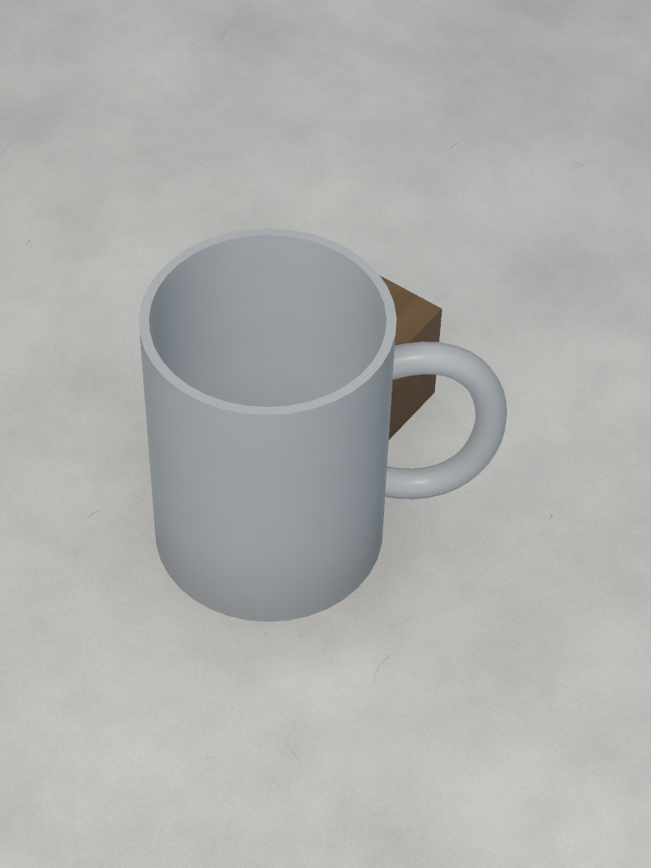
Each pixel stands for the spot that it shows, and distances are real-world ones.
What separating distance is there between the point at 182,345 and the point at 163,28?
0.253 metres

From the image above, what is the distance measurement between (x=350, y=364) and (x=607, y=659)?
0.125 metres

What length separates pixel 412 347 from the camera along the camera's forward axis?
0.601m

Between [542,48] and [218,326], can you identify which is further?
[542,48]

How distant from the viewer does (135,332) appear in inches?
28.54

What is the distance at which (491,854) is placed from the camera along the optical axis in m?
0.590

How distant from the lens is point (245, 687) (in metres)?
0.626

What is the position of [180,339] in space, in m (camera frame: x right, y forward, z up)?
(-0.046, 0.628, 0.030)

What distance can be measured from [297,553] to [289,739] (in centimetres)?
5.7

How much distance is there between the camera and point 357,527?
0.626 m

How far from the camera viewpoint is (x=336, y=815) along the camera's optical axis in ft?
1.960

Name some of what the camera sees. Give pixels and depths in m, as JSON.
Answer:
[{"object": "mug", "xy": [294, 470], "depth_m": 0.586}]

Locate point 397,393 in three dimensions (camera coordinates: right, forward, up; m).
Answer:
(0.024, 0.679, 0.014)

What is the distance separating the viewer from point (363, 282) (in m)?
0.608

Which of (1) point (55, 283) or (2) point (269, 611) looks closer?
(2) point (269, 611)

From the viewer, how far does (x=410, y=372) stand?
60.2 centimetres

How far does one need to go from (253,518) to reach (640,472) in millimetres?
156

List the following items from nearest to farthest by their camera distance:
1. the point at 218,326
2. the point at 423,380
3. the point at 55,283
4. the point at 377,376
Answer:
the point at 377,376 → the point at 218,326 → the point at 423,380 → the point at 55,283
